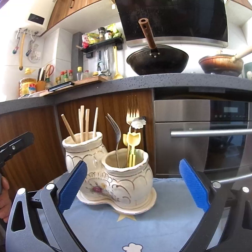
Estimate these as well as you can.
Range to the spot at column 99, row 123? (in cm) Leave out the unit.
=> 47.4
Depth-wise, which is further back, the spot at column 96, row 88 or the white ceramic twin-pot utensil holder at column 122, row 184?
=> spot at column 96, row 88
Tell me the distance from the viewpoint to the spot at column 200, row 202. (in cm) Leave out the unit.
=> 5.9
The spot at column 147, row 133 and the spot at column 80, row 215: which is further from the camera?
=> spot at column 147, row 133
